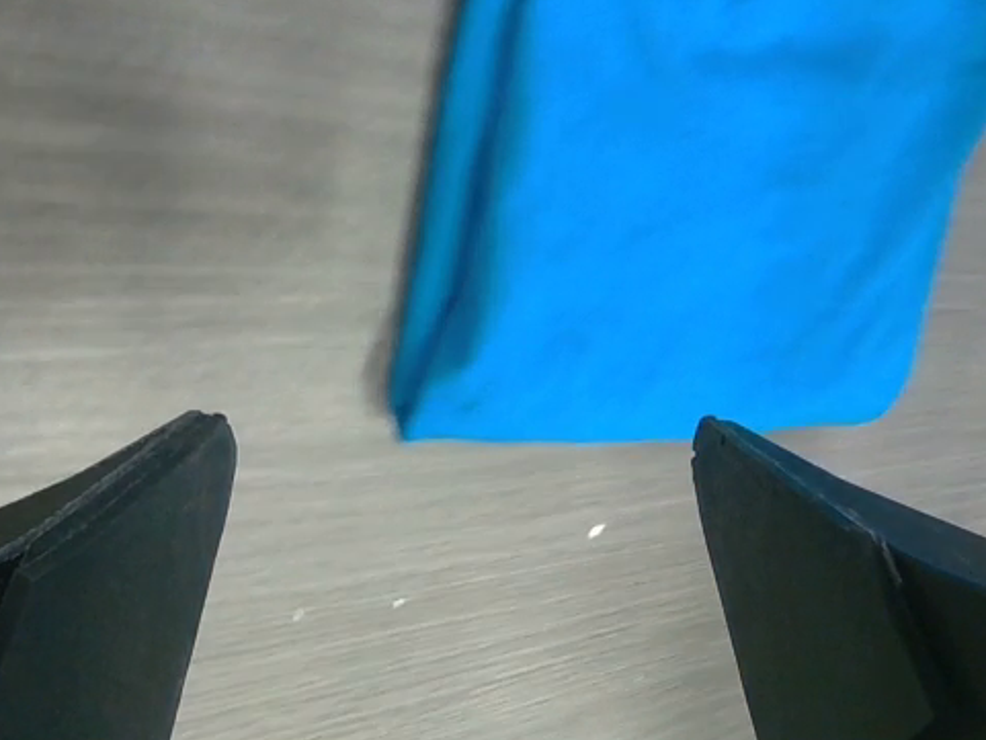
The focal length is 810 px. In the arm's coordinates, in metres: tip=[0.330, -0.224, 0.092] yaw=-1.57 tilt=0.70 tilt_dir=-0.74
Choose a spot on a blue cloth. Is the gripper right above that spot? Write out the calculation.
Blue cloth: at (734, 56)
Where the gripper would land: (315, 304)
Error right in the image ≈ 0.121 m
Error up in the image ≈ 0.061 m
Image right, in the arm's axes = (cos(yaw), sin(yaw)) = (cos(-1.57), sin(-1.57)) = (0.001, -1.000)
Image up, in the arm's axes = (-sin(yaw), cos(yaw)) = (1.000, 0.001)
Move = error right · image right + error up · image up = 0.121 · (0.001, -1.000) + 0.061 · (1.000, 0.001) = (0.061, -0.121) m
Target = tip + move = (0.330, -0.224) + (0.061, -0.121) = (0.391, -0.345) m
Distance to move = √(0.061² + (-0.121)²) = 0.136 m
Lined up (within 0.02 m)? 0.136 ≥ 0.02, so no
